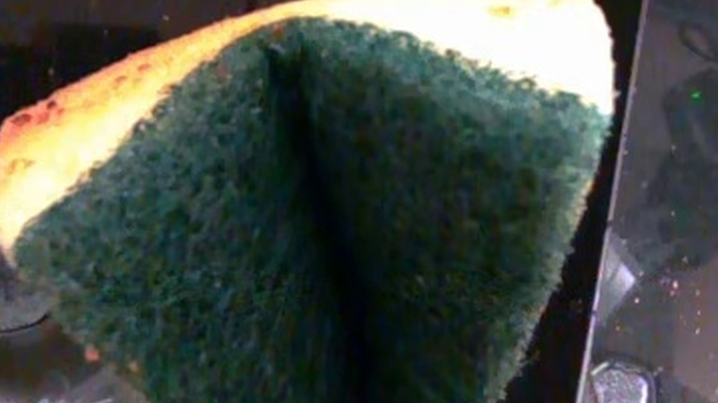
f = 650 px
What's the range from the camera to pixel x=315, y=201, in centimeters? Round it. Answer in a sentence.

From the lens, pixel x=315, y=201 is about 7 centimeters away.

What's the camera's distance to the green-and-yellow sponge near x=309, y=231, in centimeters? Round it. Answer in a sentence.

In camera coordinates, the green-and-yellow sponge near x=309, y=231 has a depth of 7 centimeters.

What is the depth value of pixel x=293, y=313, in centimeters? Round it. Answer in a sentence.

Pixel x=293, y=313 lies at roughly 7 centimeters from the camera.

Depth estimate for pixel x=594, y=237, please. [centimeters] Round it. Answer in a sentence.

Looking through the camera, pixel x=594, y=237 is about 12 centimeters away.

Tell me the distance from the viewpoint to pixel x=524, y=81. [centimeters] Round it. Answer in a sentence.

From the viewpoint of this photo, pixel x=524, y=81 is 5 centimeters away.

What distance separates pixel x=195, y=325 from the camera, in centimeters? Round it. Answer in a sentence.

Looking through the camera, pixel x=195, y=325 is about 6 centimeters away.

